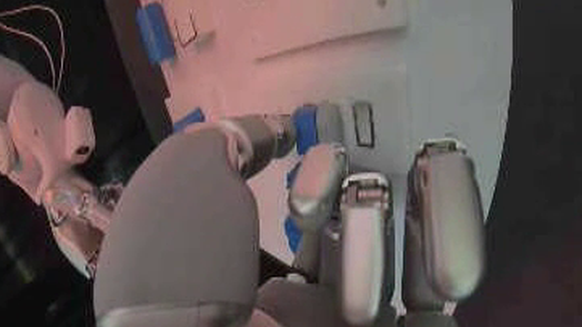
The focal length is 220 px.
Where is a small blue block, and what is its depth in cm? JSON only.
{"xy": [152, 24], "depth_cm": 19.7}
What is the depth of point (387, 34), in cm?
9.1
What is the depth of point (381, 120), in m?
0.11
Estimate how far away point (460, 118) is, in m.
0.09
